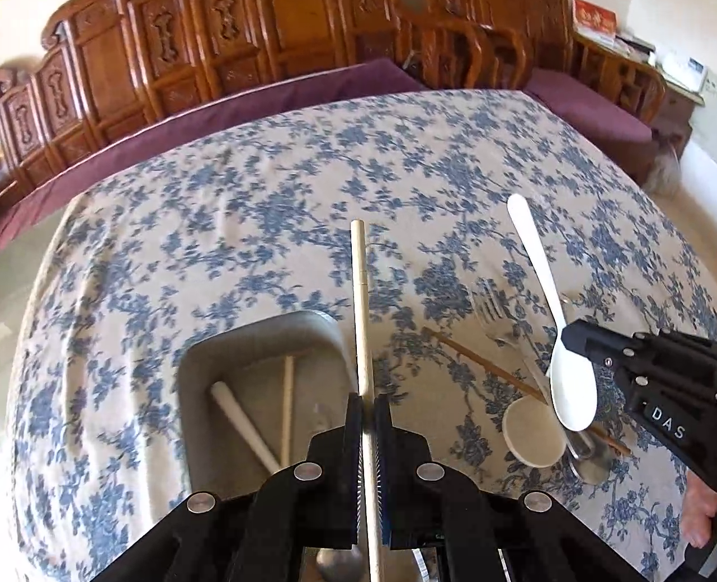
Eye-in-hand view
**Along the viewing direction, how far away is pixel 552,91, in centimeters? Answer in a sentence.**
Pixel 552,91 has a depth from the camera of 86.0 centimeters.

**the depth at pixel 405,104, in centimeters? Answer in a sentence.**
From where the picture was taken, pixel 405,104 is about 56.2 centimeters away.

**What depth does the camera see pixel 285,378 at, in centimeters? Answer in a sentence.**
The depth of pixel 285,378 is 26.3 centimeters.

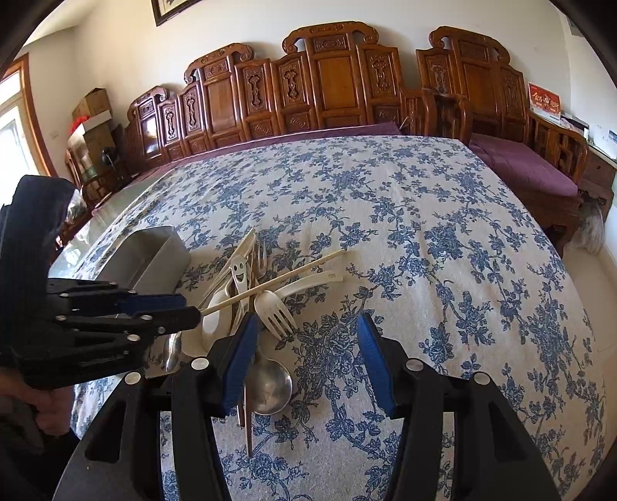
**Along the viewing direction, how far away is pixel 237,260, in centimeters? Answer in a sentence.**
Pixel 237,260 has a depth from the camera of 24.9 centimeters.

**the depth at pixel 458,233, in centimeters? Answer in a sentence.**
From where the picture was taken, pixel 458,233 is about 25.9 centimeters away.

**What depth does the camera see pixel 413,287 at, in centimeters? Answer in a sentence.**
The depth of pixel 413,287 is 21.8 centimeters.

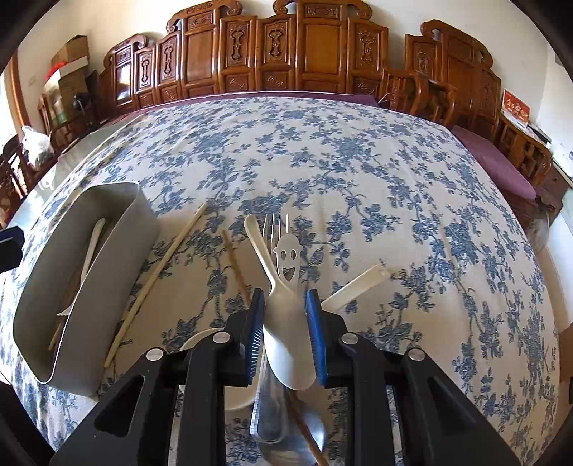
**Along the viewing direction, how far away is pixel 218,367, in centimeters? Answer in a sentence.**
Pixel 218,367 has a depth from the camera of 6.5 centimeters.

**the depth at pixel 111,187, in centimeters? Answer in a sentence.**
From where the picture was taken, pixel 111,187 is about 18.8 centimeters away.

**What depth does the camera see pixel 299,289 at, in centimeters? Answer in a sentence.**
The depth of pixel 299,289 is 16.8 centimeters.

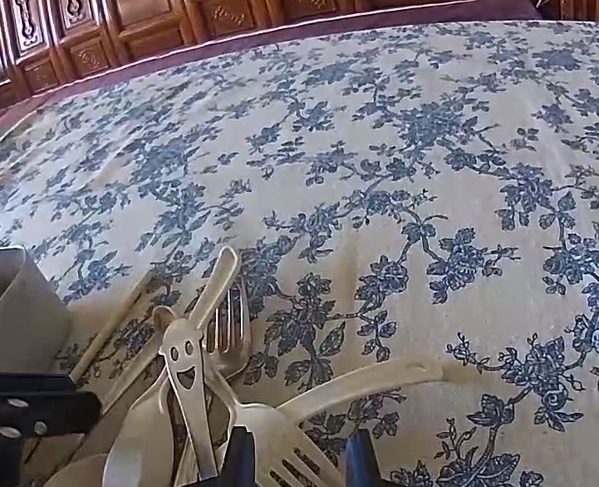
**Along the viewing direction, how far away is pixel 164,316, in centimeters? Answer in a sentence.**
Pixel 164,316 has a depth from the camera of 27.2 centimeters.

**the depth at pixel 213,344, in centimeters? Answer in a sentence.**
From where the picture was taken, pixel 213,344 is about 23.3 centimeters away.

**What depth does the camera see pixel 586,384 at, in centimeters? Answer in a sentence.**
The depth of pixel 586,384 is 17.8 centimeters.

